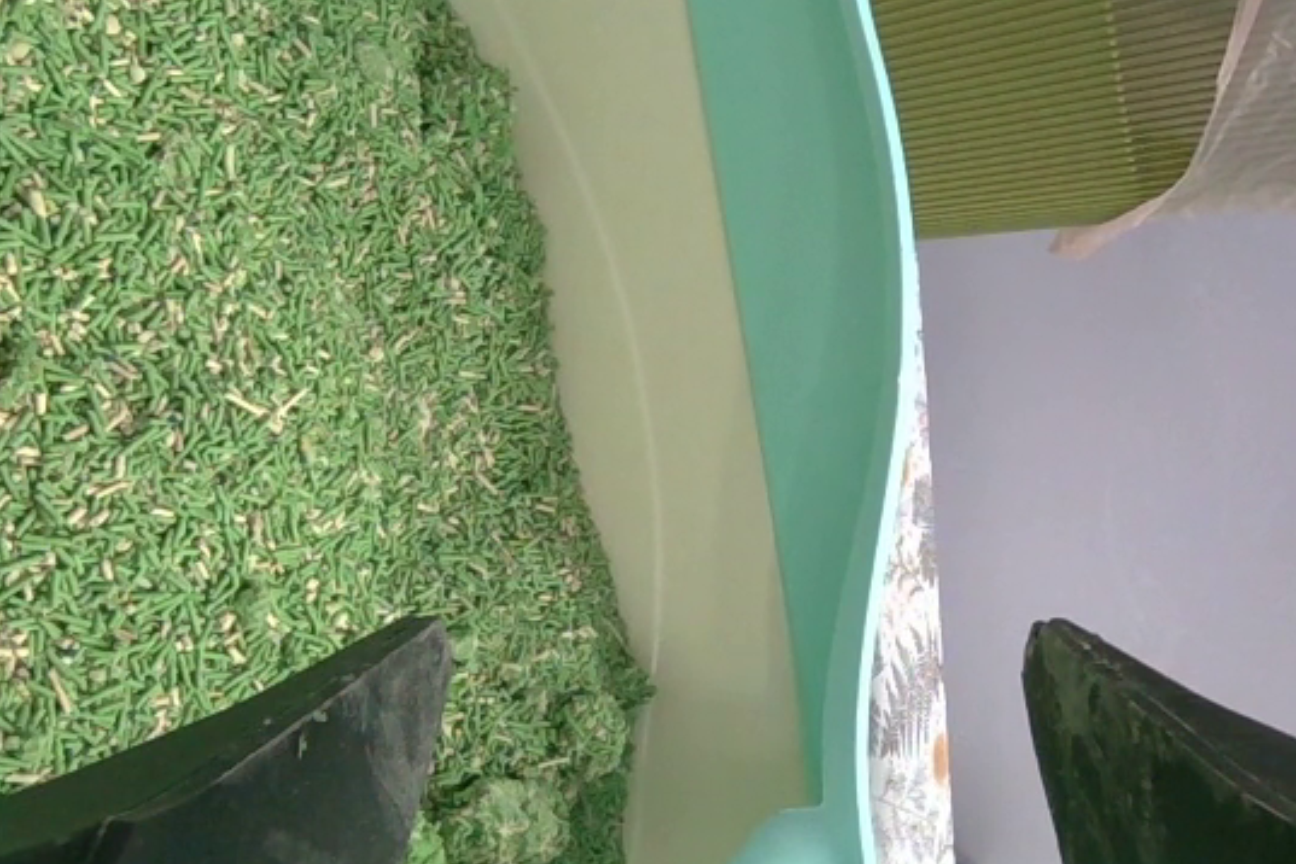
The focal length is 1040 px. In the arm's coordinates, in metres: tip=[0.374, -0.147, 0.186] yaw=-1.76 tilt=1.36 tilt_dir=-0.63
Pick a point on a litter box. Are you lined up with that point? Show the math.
Litter box: at (679, 30)
Spot straight below the gripper: (66, 659)
Error right in the image ≈ 0.112 m
Error up in the image ≈ 0.201 m
Image right, in the arm's axes = (cos(yaw), sin(yaw)) = (cos(-1.76), sin(-1.76)) = (-0.188, -0.982)
Image up, in the arm's axes = (-sin(yaw), cos(yaw)) = (0.982, -0.188)
Move = error right × image right + error up × image up = 0.112 × (-0.188, -0.982) + 0.201 × (0.982, -0.188) = (0.176, -0.148) m
New position = tip + move = (0.374, -0.147) + (0.176, -0.148) = (0.550, -0.295) m
Distance to move = √(0.176² + (-0.148)²) = 0.230 m
Lined up (within 0.02 m)? 0.230 ≥ 0.02, so no
